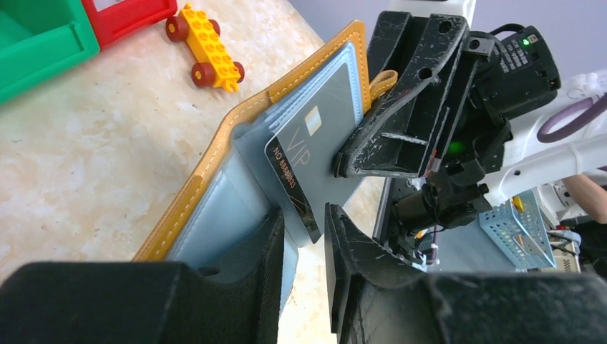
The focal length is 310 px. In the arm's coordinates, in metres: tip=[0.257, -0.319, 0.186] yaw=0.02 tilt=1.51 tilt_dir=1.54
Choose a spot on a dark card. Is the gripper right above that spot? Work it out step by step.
Dark card: at (304, 154)
Spot straight below the gripper: (308, 212)
Error right in the picture ≈ -0.020 m
Error up in the picture ≈ 0.011 m
Picture right, in the arm's axes = (cos(yaw), sin(yaw)) = (cos(0.02), sin(0.02)) = (1.000, 0.020)
Picture up, in the arm's axes = (-sin(yaw), cos(yaw)) = (-0.020, 1.000)
Move = error right × picture right + error up × picture up = -0.020 × (1.000, 0.020) + 0.011 × (-0.020, 1.000) = (-0.020, 0.011) m
Goal = tip + move = (0.257, -0.319) + (-0.020, 0.011) = (0.237, -0.308) m
Distance to move = √((-0.020)² + 0.011²) = 0.023 m
Lined up (within 0.02 m)? 0.023 ≥ 0.02, so no
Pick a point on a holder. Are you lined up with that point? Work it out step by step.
Holder: at (215, 215)
Spot straight below the gripper: (308, 212)
Error right in the picture ≈ -0.048 m
Error up in the picture ≈ -0.022 m
Picture right, in the arm's axes = (cos(yaw), sin(yaw)) = (cos(0.02), sin(0.02)) = (1.000, 0.020)
Picture up, in the arm's axes = (-sin(yaw), cos(yaw)) = (-0.020, 1.000)
Move = error right × picture right + error up × picture up = -0.048 × (1.000, 0.020) + (-0.022) × (-0.020, 1.000) = (-0.048, -0.023) m
Goal = tip + move = (0.257, -0.319) + (-0.048, -0.023) = (0.209, -0.342) m
Distance to move = √((-0.048)² + (-0.023)²) = 0.053 m
Lined up (within 0.02 m)? 0.053 ≥ 0.02, so no
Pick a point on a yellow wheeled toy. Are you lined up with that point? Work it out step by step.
Yellow wheeled toy: at (207, 47)
Spot straight below the gripper: (308, 212)
Error right in the picture ≈ -0.045 m
Error up in the picture ≈ 0.253 m
Picture right, in the arm's axes = (cos(yaw), sin(yaw)) = (cos(0.02), sin(0.02)) = (1.000, 0.020)
Picture up, in the arm's axes = (-sin(yaw), cos(yaw)) = (-0.020, 1.000)
Move = error right × picture right + error up × picture up = -0.045 × (1.000, 0.020) + 0.253 × (-0.020, 1.000) = (-0.050, 0.252) m
Goal = tip + move = (0.257, -0.319) + (-0.050, 0.252) = (0.207, -0.067) m
Distance to move = √((-0.050)² + 0.252²) = 0.257 m
Lined up (within 0.02 m)? 0.257 ≥ 0.02, so no
